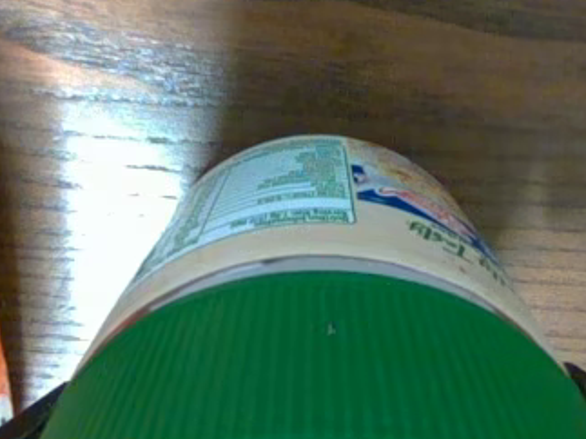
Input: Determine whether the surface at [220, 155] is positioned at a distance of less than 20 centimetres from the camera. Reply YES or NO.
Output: YES
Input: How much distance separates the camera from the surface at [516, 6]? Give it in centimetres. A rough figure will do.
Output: about 11 centimetres
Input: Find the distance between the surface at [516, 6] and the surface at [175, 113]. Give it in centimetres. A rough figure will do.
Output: about 7 centimetres
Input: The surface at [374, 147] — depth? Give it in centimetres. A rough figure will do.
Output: about 12 centimetres
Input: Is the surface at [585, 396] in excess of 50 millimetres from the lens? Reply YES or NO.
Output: YES
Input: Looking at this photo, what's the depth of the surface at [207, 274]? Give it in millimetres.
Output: about 74 millimetres
